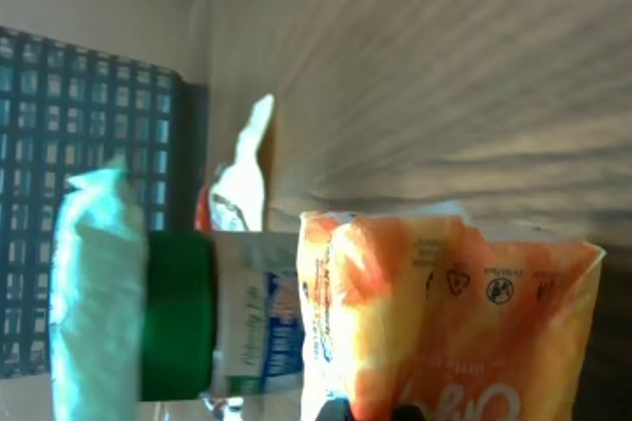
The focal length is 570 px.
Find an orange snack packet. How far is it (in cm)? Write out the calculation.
Location: (449, 314)
Edge pixels: (304, 348), (574, 392)
Size in the image = sqrt((574 - 304)^2 + (392 - 348)^2) = 274 px
True size ≈ 5.0 cm
Distance from the camera = focal length * true size / size in the image = 570 * 5.0 / 274 = 10.4 cm
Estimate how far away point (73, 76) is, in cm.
62.4
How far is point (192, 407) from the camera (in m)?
0.647
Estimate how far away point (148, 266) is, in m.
0.196
